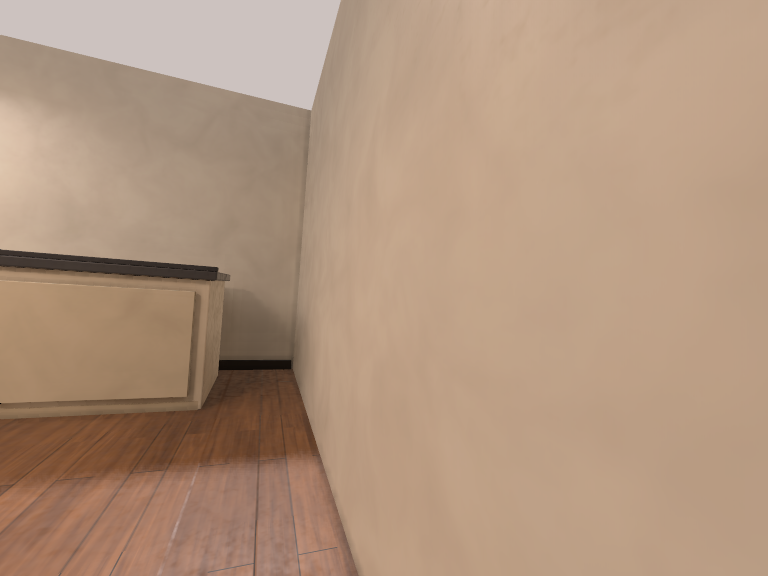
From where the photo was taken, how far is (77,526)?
3.720ft

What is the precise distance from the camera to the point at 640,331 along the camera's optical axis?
0.309 metres

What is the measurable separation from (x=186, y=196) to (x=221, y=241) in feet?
1.649

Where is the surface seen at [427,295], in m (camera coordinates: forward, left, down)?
(0.717, -0.093, 0.016)

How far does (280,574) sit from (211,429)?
3.804 ft

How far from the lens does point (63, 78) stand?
9.221 feet

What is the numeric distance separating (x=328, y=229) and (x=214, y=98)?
230.4cm

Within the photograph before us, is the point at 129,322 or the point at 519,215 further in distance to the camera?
the point at 129,322

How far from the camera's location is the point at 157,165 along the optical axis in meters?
3.046

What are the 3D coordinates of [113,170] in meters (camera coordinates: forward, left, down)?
(2.936, 2.376, -1.032)

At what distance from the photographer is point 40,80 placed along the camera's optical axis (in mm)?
2761

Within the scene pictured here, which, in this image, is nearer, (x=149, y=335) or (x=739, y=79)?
(x=739, y=79)

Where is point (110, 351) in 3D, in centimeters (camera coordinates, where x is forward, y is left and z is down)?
(200.9, 164.4, 38.2)

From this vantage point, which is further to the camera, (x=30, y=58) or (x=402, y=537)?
(x=30, y=58)

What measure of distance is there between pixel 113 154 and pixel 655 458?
3943mm

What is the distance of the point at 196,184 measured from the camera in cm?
315.3

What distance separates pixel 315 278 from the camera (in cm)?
234.0

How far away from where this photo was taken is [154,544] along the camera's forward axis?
1.081 metres

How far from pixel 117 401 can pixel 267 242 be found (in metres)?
1.812

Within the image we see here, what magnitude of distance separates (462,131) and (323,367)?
4.817 ft

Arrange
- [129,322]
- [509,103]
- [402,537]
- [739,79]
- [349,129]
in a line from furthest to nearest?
1. [129,322]
2. [349,129]
3. [402,537]
4. [509,103]
5. [739,79]

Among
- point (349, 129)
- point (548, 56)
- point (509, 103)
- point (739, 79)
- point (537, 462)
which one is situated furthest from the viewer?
point (349, 129)

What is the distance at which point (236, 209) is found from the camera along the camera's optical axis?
3.272 meters
